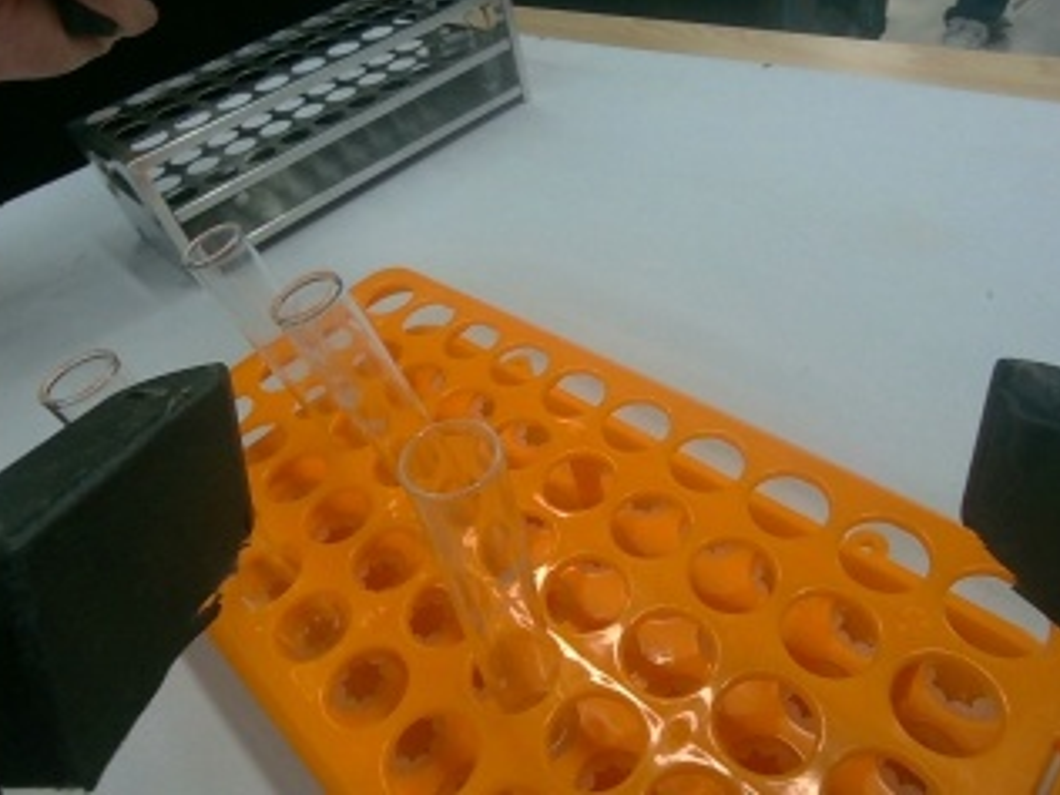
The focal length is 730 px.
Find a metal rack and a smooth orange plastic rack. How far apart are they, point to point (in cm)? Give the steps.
Metal rack: pixel (239, 145), depth ≈ 38.2 cm
Smooth orange plastic rack: pixel (803, 652), depth ≈ 14.6 cm
Offset in the image plane ≈ 28.1 cm
Depth offset = 38.2 - 14.6 = 23.6 cm
Straight-line distance = √(offset in the image plane² + depth offset²) = √(28.1² + 23.6²) = 36.7 cm
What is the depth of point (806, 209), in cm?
33.4
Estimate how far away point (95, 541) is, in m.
0.063
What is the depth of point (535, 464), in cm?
18.8
